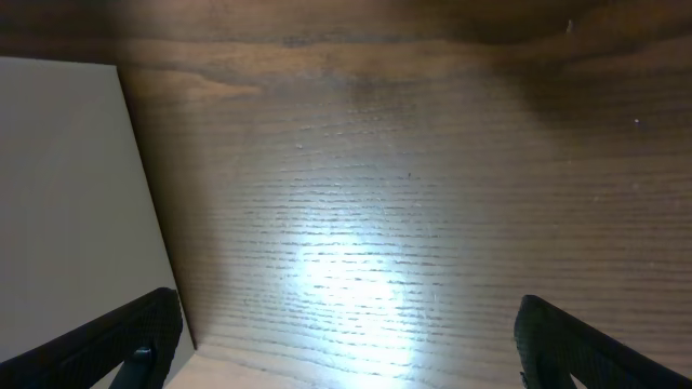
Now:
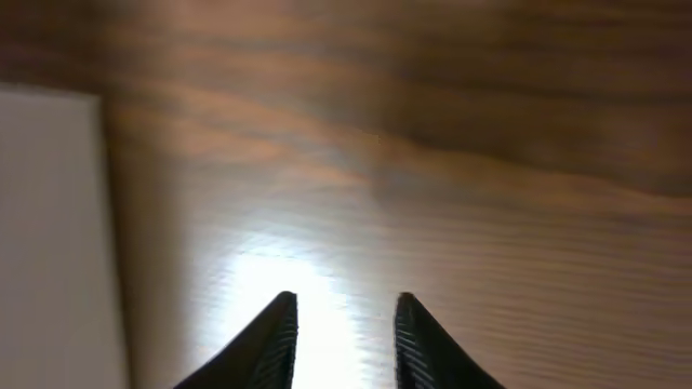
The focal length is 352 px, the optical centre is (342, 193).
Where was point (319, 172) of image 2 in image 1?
[218, 87]
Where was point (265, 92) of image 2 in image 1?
[163, 28]
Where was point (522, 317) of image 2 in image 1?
[413, 185]
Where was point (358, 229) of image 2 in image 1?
[259, 130]
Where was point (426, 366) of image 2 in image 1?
on the gripper
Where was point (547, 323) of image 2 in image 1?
[437, 188]
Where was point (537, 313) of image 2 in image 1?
[426, 180]
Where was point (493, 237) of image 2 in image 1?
[370, 115]
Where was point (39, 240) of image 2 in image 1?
[47, 183]
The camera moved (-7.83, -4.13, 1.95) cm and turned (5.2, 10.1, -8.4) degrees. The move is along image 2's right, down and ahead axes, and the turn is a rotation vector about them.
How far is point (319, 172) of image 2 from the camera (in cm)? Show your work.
Same point in image 1: (218, 87)
Lens distortion: small
With the camera's turn undone = (218, 87) rotated by (-5.2, -10.1, 8.4) degrees = (164, 92)
Shift in x = 164 − 319 = -155 px
Pixels from centre = 164 − 342 = -178 px
Depth = (focal length × move right − pixels from centre × move ahead) ÷ shift = (352 × (-7.83) − (-178) × 1.95) ÷ (-155) = (-2756.16 − (-347.1)) ÷ (-155) = -2409.06 ÷ (-155) = 15.5 cm
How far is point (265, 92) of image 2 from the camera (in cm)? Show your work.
Same point in image 1: (163, 28)
Lens distortion: small
With the camera's turn undone = (163, 28) rotated by (-5.2, -10.1, 8.4) degrees = (114, 20)
Shift in x = 114 − 265 = -151 px
Pixels from centre = 114 − 342 = -228 px
Depth = (focal length × move right − pixels from centre × move ahead) ÷ shift = (352 × (-7.83) − (-228) × 1.95) ÷ (-151) = (-2756.16 − (-444.6)) ÷ (-151) = -2311.56 ÷ (-151) = 15.3 cm
